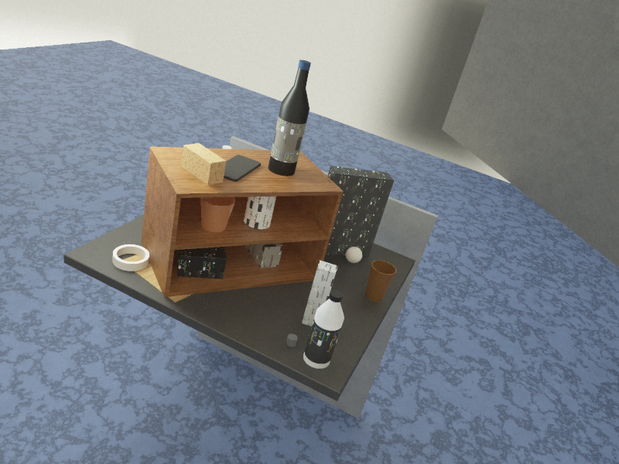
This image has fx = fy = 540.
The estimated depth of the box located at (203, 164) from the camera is 1.30 m.
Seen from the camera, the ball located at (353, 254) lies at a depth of 1.71 m.
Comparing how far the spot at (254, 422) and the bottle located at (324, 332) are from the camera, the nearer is the bottle located at (324, 332).
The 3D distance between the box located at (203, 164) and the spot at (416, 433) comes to 1.64 m.
